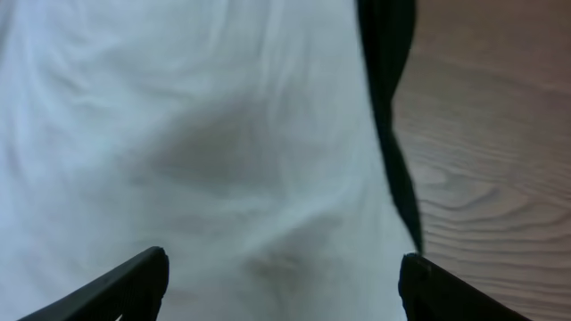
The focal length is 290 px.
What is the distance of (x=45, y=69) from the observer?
23.6 centimetres

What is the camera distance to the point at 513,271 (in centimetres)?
22.3

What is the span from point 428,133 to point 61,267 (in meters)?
0.304

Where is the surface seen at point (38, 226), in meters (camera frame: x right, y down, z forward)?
(-0.192, 0.051, 0.222)

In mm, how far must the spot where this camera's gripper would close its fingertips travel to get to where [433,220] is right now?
176

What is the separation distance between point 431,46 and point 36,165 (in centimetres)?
33.7

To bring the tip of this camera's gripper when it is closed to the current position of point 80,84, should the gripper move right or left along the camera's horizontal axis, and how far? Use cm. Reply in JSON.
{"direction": "left", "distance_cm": 16.5}

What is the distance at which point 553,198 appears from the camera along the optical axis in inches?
9.04

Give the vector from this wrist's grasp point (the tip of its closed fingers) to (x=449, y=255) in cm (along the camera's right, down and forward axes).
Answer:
(12.8, 4.0, 12.9)

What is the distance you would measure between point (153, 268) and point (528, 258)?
0.889 ft

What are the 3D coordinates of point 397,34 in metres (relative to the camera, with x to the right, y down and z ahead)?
(0.093, -0.106, 0.241)

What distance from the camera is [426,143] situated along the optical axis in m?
0.234

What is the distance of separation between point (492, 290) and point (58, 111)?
0.370 metres

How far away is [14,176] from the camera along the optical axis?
0.749ft

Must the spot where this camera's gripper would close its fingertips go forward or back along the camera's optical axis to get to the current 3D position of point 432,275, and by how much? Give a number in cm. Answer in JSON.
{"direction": "back", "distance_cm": 1.9}

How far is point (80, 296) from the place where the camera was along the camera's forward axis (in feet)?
0.203

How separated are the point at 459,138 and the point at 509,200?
0.063 meters

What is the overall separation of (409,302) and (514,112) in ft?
0.746

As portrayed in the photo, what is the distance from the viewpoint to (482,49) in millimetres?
243

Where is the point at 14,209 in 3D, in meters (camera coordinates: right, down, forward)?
(-0.213, 0.037, 0.225)

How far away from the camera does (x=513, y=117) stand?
0.776 feet

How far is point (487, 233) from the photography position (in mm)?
226
